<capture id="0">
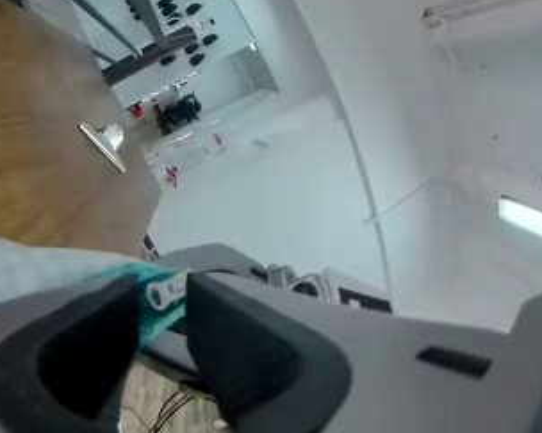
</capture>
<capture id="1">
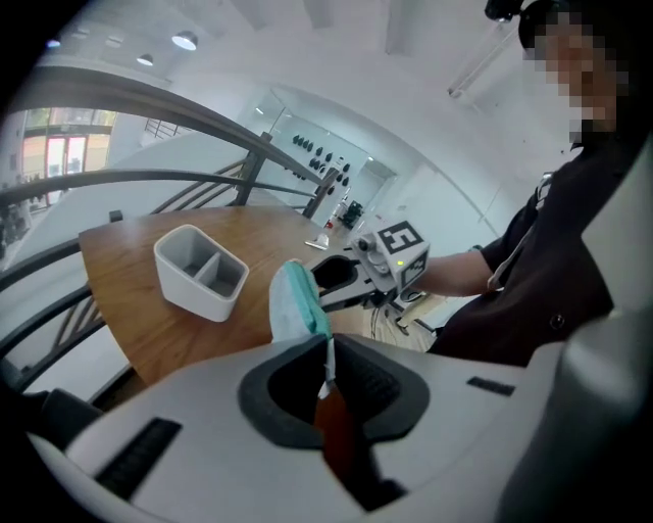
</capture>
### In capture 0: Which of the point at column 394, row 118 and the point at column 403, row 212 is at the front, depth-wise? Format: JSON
{"result": "point at column 394, row 118"}

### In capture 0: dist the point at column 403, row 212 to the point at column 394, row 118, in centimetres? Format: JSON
{"result_cm": 95}

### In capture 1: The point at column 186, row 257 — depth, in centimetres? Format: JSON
{"result_cm": 21}

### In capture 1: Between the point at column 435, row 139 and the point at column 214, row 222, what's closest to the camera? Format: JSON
{"result": "point at column 214, row 222"}

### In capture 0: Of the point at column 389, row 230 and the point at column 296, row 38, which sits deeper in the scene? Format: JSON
{"result": "point at column 296, row 38"}

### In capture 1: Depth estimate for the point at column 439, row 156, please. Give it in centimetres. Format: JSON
{"result_cm": 161}

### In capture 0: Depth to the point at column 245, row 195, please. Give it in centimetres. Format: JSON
{"result_cm": 238}

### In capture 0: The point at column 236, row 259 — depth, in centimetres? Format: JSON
{"result_cm": 19}

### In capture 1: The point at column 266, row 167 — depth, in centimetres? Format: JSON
{"result_cm": 378}

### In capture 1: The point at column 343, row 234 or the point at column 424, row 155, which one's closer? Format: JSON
{"result": "point at column 424, row 155"}

